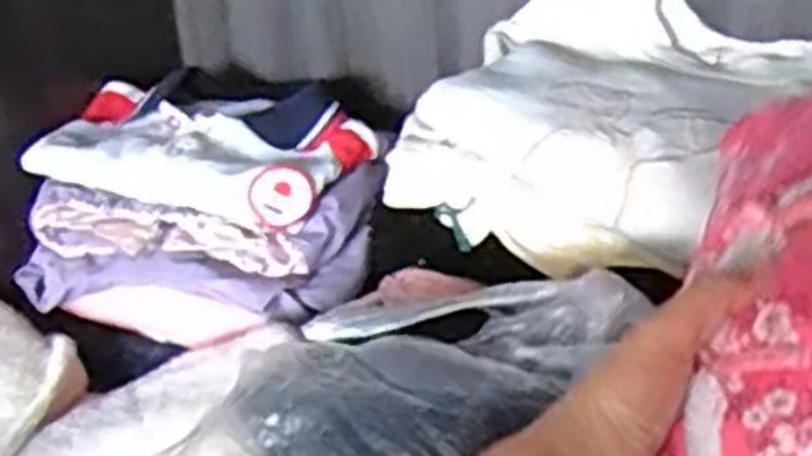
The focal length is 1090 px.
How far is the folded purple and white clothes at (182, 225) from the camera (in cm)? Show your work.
Endpoints: (17, 161), (383, 161)
Physical span ≈ 28.6 cm
Apparent span = 383 − 17 = 366 px
Distance from the camera = focal length × physical span ÷ apparent span = 1090 × 28.6 ÷ 366 = 85.2 cm
